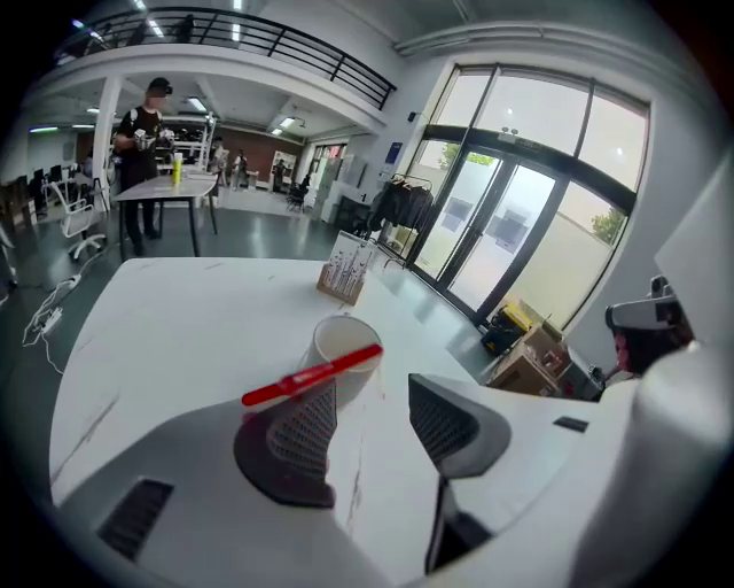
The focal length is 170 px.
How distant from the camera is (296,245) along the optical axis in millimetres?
2465

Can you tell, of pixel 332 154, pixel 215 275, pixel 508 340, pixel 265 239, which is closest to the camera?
pixel 215 275

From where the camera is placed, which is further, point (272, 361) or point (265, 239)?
point (265, 239)

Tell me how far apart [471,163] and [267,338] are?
10.953 feet

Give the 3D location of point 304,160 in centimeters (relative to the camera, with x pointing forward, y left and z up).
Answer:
(505.4, 227.2, 467.9)

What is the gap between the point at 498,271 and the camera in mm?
2091

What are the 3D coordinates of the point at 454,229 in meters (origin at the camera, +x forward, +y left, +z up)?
(2.516, -1.372, 1.012)

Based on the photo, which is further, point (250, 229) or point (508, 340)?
point (250, 229)

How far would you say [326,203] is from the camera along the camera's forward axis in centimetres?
383.3

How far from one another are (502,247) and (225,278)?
281.2 cm

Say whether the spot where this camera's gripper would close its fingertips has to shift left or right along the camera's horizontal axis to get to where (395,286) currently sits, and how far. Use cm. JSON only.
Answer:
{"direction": "right", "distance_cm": 36.6}

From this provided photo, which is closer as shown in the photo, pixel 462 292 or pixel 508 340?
pixel 508 340

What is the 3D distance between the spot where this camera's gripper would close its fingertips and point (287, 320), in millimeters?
240

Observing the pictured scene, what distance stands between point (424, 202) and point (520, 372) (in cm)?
252.5

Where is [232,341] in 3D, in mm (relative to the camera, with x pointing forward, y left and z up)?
(215, 205, -74)

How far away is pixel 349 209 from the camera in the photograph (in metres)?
3.50

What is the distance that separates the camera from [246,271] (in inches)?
13.93

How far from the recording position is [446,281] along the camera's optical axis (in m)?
2.68

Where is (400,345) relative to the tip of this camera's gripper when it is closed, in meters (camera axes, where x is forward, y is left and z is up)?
(0.241, -0.059, -0.057)

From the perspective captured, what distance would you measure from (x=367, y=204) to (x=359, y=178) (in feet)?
2.80

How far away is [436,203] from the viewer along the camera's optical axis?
2.65 m

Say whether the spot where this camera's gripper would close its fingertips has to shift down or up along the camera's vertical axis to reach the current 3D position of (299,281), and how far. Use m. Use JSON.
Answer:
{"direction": "up", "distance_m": 0.079}

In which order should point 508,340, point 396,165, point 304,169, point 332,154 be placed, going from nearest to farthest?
point 508,340 → point 396,165 → point 332,154 → point 304,169

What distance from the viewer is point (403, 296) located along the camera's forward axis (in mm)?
2274

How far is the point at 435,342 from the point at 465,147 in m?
3.31

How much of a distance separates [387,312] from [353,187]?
12.813ft

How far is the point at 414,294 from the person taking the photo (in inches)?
96.40
